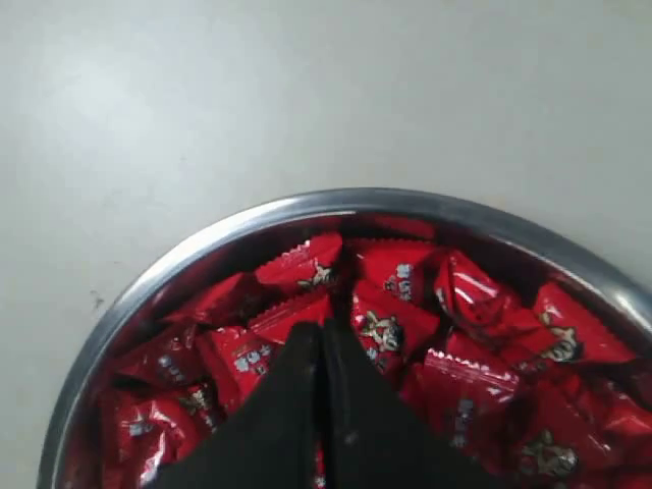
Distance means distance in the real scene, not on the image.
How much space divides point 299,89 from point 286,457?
0.159 metres

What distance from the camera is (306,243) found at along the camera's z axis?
0.167m

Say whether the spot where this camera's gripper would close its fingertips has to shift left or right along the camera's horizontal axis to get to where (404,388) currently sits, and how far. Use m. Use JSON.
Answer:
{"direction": "right", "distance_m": 0.027}

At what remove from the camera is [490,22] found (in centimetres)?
18.0

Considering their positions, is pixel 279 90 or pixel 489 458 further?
pixel 279 90

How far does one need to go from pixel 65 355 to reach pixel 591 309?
0.209 m

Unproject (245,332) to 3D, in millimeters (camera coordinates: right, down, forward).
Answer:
(-28, 39, 178)

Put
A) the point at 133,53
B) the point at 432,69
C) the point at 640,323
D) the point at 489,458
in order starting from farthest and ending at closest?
1. the point at 133,53
2. the point at 432,69
3. the point at 489,458
4. the point at 640,323

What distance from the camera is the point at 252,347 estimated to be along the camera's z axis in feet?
0.580

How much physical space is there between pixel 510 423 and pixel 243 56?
6.57 inches

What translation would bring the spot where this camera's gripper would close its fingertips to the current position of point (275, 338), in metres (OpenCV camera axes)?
(-0.016, 0.008, 0.053)

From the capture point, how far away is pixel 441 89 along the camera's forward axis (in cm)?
18.5

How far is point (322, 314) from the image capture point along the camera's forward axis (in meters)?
0.168

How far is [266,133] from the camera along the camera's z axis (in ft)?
0.668

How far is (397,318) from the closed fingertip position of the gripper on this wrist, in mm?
54

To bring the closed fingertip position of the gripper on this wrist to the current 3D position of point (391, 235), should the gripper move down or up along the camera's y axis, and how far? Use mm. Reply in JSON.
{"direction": "up", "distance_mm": 28}

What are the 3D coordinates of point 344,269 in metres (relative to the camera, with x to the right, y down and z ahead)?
(0.007, 0.016, 0.171)

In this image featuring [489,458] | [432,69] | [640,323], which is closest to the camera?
[640,323]

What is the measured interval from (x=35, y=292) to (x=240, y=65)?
13.9 cm

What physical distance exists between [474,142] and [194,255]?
10.6 centimetres

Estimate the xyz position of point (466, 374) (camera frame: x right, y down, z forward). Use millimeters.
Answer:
(46, 49, 163)

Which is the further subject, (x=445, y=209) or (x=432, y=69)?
(x=432, y=69)

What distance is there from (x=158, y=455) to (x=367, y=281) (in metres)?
0.100

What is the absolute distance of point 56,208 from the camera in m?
0.230

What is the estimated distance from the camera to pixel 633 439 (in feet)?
0.492

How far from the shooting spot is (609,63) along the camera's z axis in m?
0.170

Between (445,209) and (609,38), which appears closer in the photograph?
(445,209)
